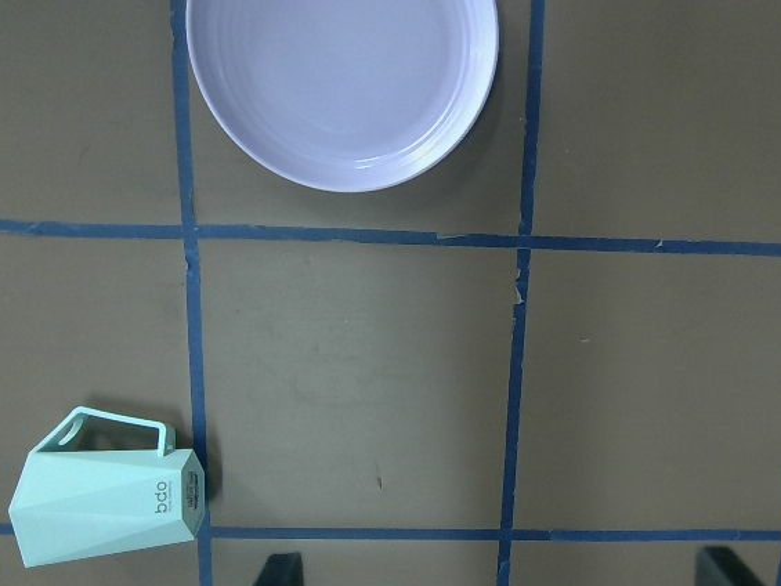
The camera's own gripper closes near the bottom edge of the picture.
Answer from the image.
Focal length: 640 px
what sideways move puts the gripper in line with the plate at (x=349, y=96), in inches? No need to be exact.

About 3 in left, I think.

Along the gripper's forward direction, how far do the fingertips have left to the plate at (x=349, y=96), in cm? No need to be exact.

Something like 30 cm.

